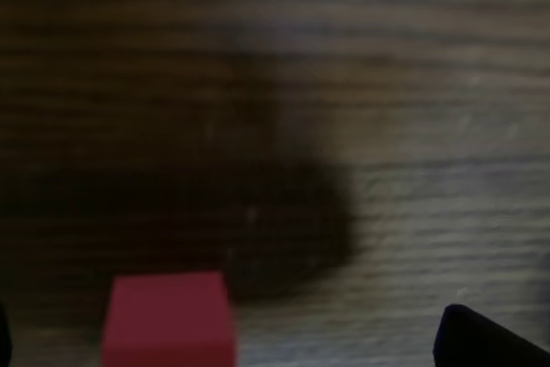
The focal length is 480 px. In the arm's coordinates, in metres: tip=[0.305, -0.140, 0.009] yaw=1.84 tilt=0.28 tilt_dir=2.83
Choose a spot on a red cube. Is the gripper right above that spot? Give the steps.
Red cube: at (170, 349)
Spot straight below the gripper: (218, 333)
Error right in the picture ~ -0.009 m
Error up in the picture ~ 0.001 m
Picture right, in the arm's axes = (cos(yaw), sin(yaw)) = (cos(1.84), sin(1.84)) = (-0.266, 0.964)
Picture up, in the arm's axes = (-sin(yaw), cos(yaw)) = (-0.964, -0.266)
Move = error right * picture right + error up * picture up = -0.009 * (-0.266, 0.964) + 0.001 * (-0.964, -0.266) = (0.001, -0.009) m
New position = tip + move = (0.305, -0.140) + (0.001, -0.009) = (0.306, -0.149) m
Distance to move = sqrt(0.001**2 + (-0.009)**2) = 0.009 m
Lined up (within 0.02 m)? 0.009 < 0.02, so yes
